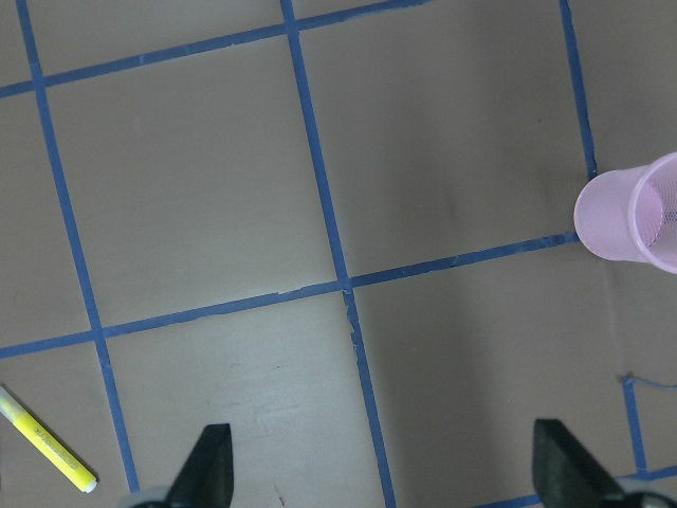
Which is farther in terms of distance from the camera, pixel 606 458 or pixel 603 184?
pixel 606 458

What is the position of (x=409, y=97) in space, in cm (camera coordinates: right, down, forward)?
(6.3, -14.5, 44.9)

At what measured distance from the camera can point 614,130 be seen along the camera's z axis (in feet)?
1.466

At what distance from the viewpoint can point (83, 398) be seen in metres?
0.473

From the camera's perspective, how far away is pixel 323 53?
448mm

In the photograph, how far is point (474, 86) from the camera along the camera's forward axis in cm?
44.8

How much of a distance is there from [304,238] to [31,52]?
307 millimetres

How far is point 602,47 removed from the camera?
44.3cm

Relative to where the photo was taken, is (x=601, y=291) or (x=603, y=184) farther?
(x=601, y=291)

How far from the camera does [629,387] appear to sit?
1.515ft

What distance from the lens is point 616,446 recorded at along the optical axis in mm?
466

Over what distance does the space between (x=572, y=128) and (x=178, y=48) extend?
0.369 m

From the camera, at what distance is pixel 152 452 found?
47.6 centimetres

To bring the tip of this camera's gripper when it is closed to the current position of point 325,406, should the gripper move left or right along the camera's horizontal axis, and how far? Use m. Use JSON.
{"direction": "left", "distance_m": 0.028}

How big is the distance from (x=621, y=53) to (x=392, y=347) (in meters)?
0.340

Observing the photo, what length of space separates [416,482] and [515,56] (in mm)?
409

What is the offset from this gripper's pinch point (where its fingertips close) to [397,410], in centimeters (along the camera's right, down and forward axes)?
(4.1, 9.0, 30.8)

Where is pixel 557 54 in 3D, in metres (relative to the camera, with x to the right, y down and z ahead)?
(0.196, -0.183, 0.444)

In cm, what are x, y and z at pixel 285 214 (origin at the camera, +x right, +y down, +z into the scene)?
(-5.3, -3.9, 45.8)

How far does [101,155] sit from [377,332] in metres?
0.308

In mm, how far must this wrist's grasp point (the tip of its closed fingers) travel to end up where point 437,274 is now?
311

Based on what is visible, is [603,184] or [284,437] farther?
[284,437]

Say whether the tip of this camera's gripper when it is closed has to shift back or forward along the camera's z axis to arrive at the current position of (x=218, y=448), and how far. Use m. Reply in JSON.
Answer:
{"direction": "back", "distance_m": 0.030}

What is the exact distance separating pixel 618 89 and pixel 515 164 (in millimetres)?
114

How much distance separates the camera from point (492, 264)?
0.457 meters
